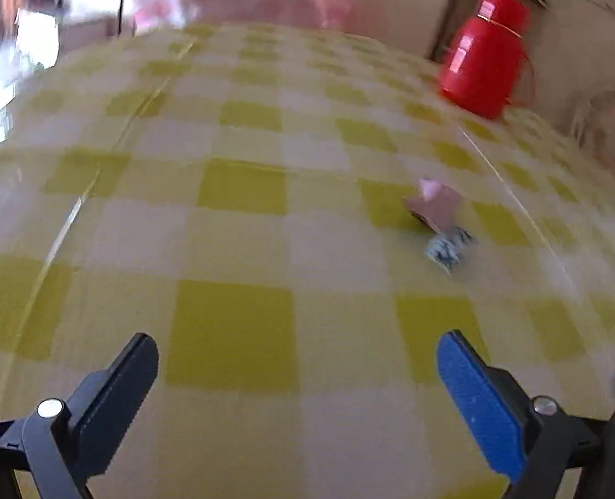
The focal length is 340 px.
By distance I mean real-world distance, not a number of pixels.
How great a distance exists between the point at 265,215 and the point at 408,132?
0.23 meters

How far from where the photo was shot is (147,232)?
174mm

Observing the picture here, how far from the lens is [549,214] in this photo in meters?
0.33

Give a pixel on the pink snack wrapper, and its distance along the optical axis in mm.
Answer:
(432,204), 217 mm

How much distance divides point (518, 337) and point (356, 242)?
4.94 inches

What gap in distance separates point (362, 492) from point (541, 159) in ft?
1.84

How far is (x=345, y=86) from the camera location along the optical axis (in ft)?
1.36

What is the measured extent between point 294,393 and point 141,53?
0.46 metres

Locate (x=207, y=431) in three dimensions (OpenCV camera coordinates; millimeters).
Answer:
(-38, 71, 115)

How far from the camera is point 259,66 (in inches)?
15.87

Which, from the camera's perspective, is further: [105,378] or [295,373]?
[295,373]

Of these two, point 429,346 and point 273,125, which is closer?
point 429,346

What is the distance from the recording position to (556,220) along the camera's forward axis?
1.044ft

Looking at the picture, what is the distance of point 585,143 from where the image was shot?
969 mm

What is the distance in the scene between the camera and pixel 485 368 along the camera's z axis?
0.09 metres

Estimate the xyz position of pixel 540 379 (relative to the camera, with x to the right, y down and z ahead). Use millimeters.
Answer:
(146, 82, 166)

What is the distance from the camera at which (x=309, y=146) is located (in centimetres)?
27.6
